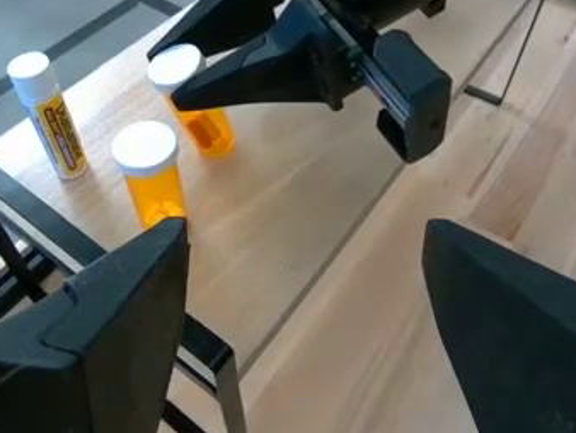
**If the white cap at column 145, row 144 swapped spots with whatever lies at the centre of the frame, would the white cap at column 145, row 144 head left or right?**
right

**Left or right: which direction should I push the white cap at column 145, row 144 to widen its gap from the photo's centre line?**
left

